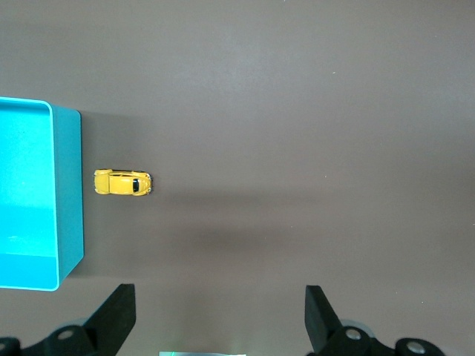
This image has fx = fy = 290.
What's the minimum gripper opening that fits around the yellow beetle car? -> 1.7 inches
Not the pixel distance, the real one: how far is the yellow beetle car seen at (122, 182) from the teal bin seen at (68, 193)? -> 3.6 inches
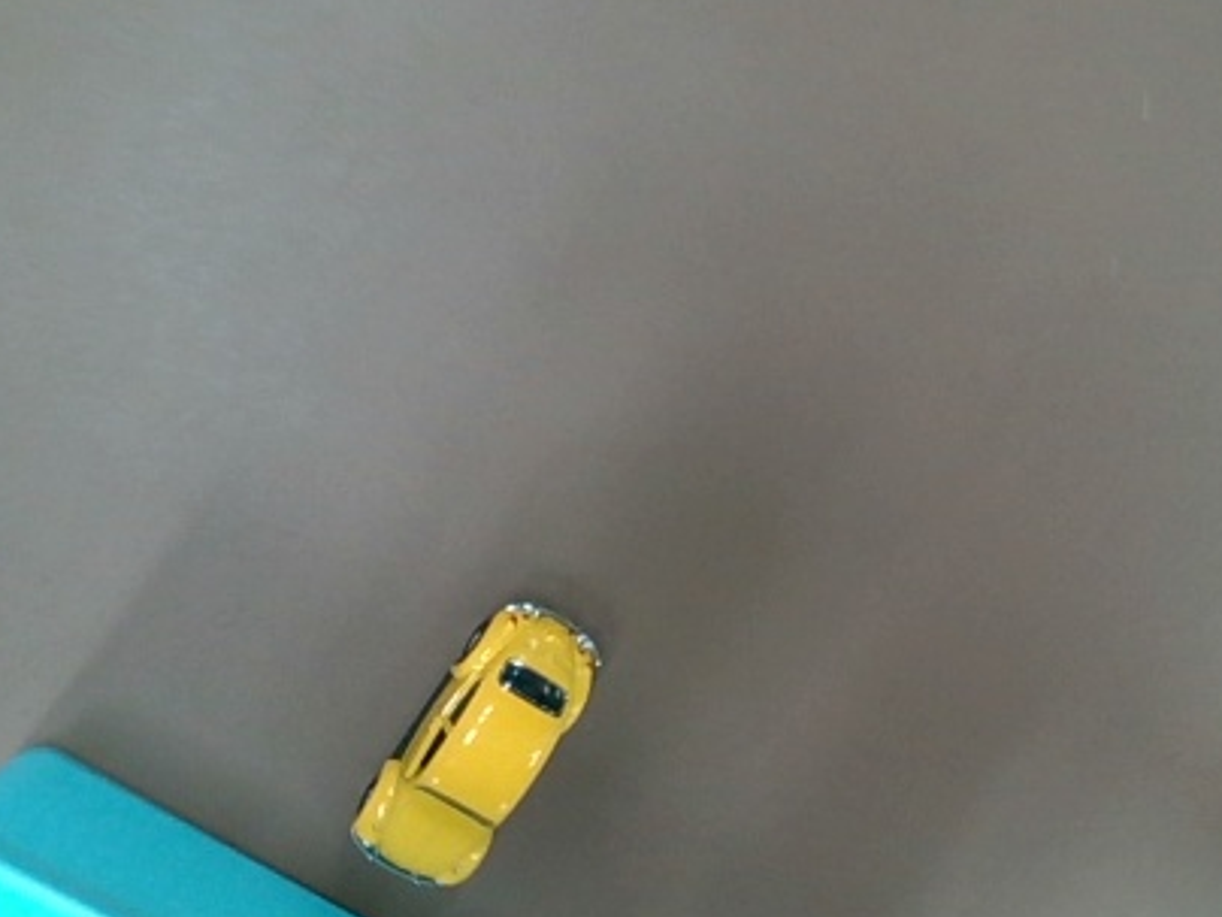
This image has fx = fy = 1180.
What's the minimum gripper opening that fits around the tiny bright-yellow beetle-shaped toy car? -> 1.7 inches
